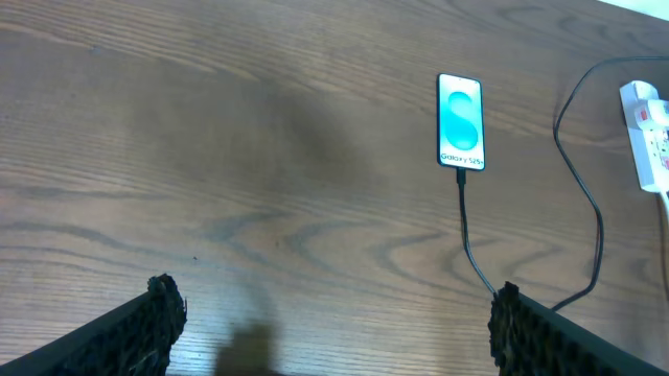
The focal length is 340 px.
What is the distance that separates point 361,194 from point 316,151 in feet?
0.278

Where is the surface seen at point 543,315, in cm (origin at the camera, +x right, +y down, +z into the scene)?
(4.7, 2.9, 7.7)

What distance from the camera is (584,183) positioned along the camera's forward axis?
556mm

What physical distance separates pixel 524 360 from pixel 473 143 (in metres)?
0.478

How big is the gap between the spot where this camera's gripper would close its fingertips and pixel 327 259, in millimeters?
339

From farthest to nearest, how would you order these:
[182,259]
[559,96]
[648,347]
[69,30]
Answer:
[559,96]
[648,347]
[69,30]
[182,259]

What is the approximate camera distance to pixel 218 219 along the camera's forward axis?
1.353 ft

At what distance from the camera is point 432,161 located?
1.649ft

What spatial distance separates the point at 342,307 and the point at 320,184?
159 millimetres

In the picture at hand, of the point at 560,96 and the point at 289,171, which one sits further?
the point at 560,96

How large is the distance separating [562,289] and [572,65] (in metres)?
0.418

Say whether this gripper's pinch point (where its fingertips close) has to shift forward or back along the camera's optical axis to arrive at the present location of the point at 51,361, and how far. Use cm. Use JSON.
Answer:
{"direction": "back", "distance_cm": 3.7}

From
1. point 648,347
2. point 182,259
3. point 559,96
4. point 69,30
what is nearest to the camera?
point 182,259

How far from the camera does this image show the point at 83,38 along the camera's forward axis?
1.440ft

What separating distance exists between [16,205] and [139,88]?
0.189 m

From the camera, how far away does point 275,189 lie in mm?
438

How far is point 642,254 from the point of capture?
1.772 ft

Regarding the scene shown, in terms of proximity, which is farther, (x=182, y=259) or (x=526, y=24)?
(x=526, y=24)

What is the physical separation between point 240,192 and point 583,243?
0.518m

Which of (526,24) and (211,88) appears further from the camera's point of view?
(526,24)

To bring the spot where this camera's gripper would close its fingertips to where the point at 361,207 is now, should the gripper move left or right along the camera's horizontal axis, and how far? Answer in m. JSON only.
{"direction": "right", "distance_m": 0.033}

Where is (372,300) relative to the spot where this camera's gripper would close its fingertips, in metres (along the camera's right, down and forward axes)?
(0.045, 0.107, 0.332)

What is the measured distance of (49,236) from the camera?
36.8cm

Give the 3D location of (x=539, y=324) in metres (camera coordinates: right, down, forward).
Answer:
(0.047, 0.031, 0.078)

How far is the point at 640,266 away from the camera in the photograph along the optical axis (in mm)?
532

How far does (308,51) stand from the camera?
511 millimetres

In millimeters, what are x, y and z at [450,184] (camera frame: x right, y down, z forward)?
(165, -6, 498)
